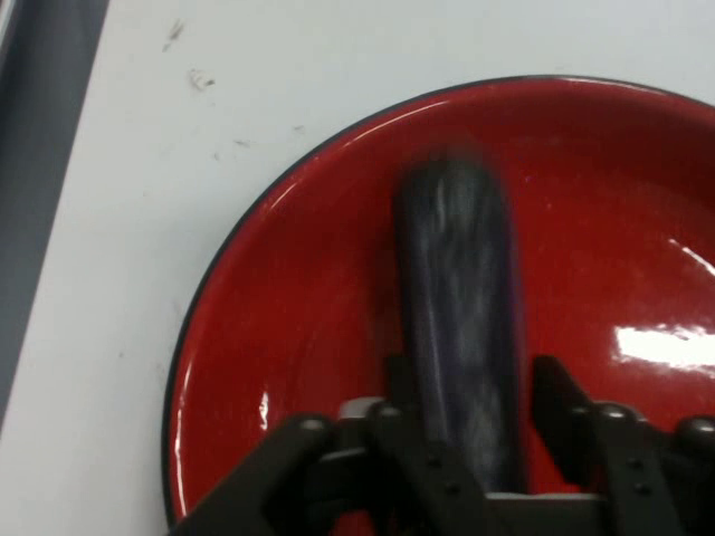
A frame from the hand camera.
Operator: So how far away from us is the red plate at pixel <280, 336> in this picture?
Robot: 25.4 cm
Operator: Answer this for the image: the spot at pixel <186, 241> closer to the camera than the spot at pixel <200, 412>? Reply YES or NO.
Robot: NO
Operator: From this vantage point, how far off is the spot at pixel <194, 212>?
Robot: 29.2 cm
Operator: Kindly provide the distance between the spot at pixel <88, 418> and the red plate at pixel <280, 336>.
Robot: 8.0 cm
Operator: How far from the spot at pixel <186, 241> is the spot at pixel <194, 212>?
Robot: 1.4 cm
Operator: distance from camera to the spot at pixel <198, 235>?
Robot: 28.7 cm
